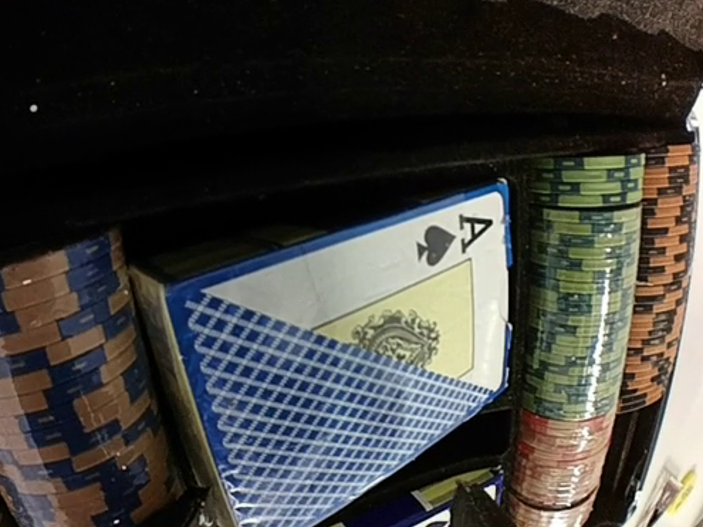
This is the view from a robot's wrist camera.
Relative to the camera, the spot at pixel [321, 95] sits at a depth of 8.1 cm.
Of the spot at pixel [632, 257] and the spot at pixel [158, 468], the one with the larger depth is the spot at pixel [632, 257].
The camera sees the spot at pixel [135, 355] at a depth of 7.9 cm.
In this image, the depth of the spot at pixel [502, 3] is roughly 9.2 cm.
